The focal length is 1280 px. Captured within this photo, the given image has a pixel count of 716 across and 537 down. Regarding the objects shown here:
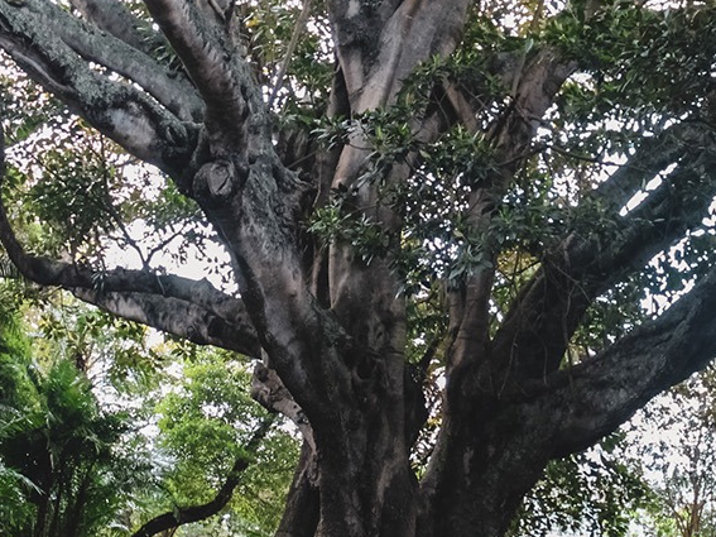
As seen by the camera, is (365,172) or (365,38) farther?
(365,38)

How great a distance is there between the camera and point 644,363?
31.8 feet

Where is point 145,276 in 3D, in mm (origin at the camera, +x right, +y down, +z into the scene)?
(-1589, 69, 10004)

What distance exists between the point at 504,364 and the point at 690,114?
8.33ft

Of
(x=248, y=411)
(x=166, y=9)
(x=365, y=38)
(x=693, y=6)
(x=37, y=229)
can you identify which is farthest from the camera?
(x=248, y=411)

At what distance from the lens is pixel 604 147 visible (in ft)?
29.0

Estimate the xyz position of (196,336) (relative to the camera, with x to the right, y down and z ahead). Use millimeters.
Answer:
(-1256, 548, 10310)

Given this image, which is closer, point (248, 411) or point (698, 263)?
point (698, 263)

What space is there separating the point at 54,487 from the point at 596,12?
1090 centimetres

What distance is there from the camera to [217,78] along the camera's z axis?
767 cm

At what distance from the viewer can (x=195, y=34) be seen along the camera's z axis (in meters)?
7.39

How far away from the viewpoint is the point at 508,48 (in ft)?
32.1

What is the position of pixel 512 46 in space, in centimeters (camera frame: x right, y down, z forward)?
(117, -167, 973)

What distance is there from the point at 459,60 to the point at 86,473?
30.9ft

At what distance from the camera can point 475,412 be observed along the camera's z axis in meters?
10.1

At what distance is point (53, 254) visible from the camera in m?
12.1

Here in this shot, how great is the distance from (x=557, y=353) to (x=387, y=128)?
2.66m

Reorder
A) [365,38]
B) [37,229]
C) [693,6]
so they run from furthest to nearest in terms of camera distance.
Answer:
[37,229]
[365,38]
[693,6]

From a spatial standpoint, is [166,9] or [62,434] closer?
[166,9]

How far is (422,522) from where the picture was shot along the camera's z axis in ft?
32.9

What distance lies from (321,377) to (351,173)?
74.0 inches

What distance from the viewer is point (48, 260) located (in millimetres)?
9710

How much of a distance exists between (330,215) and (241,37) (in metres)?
2.21
